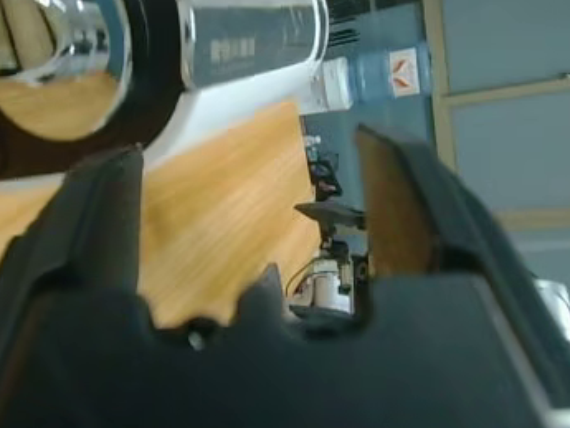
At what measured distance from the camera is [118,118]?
0.516ft

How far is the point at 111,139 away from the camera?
0.161 m

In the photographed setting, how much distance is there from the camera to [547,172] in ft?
7.088

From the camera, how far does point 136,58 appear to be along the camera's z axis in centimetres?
14.8

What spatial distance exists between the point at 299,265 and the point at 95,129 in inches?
34.40

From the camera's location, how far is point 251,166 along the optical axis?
0.784 metres

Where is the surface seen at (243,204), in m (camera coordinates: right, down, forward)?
(-0.063, -0.015, 0.741)

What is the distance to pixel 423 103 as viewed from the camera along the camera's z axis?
2.141 m

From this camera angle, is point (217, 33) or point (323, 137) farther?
point (323, 137)

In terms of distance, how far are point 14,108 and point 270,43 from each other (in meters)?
0.106

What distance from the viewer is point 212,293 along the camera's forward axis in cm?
62.0

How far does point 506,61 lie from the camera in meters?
2.047

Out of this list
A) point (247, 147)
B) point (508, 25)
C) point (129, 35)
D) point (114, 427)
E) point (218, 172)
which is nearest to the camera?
point (114, 427)

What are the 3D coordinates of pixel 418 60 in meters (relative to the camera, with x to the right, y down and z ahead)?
(0.558, -0.646, 2.085)

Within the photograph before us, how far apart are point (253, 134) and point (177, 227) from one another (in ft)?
0.992

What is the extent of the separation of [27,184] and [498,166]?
225.4cm

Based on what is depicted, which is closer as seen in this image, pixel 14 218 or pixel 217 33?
pixel 217 33
